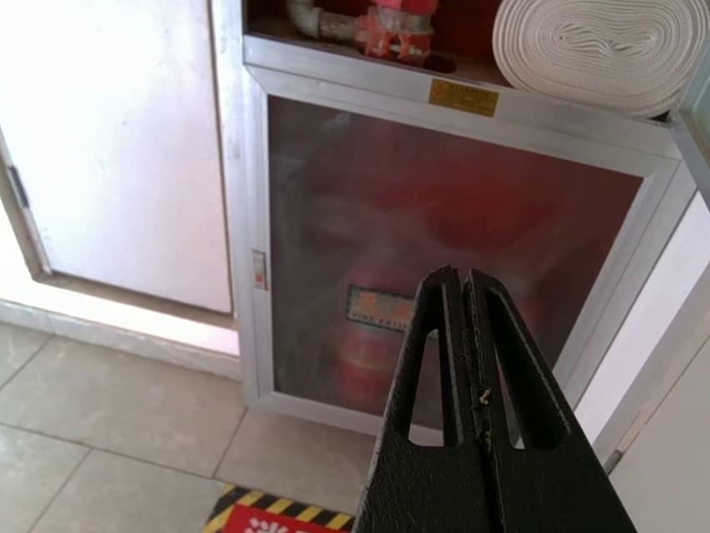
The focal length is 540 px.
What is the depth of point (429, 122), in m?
0.77
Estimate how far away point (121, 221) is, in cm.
126.3
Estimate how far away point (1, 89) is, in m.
1.10
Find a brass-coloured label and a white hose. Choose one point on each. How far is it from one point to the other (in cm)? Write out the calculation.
Brass-coloured label: at (459, 97), depth ≈ 73.5 cm
White hose: at (600, 52), depth ≈ 70.8 cm
Offset across the image ≈ 19.0 cm
Depth offset = 73.5 − 70.8 = 2.7 cm
Straight-line distance = √(offset across the image² + depth offset²) = √(19.0² + 2.7²) = 19.2 cm
